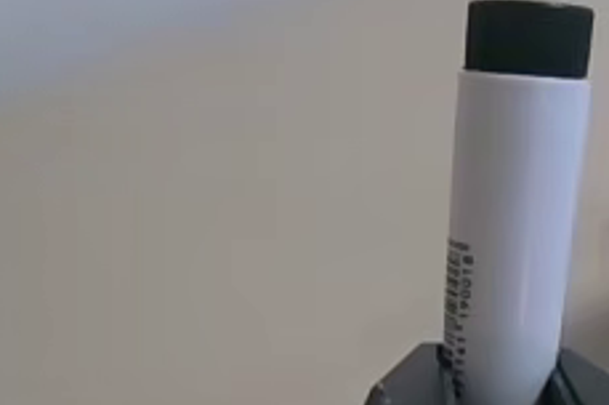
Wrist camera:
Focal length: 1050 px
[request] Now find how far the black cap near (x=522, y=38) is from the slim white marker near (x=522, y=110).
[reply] 0.8 cm.
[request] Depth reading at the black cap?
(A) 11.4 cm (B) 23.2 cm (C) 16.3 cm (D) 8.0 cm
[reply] A
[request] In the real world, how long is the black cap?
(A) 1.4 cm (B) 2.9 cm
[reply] A
